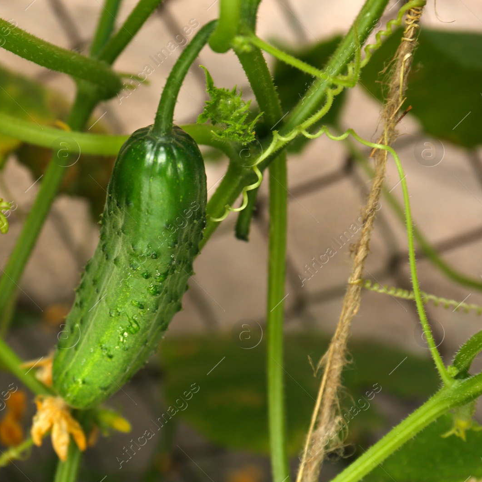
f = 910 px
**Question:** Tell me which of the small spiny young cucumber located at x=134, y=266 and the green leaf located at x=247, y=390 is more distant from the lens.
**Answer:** the green leaf

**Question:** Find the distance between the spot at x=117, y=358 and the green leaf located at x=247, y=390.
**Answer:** 185 mm

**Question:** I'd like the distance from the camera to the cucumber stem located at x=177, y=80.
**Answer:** 264 mm

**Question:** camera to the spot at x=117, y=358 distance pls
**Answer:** 294 mm

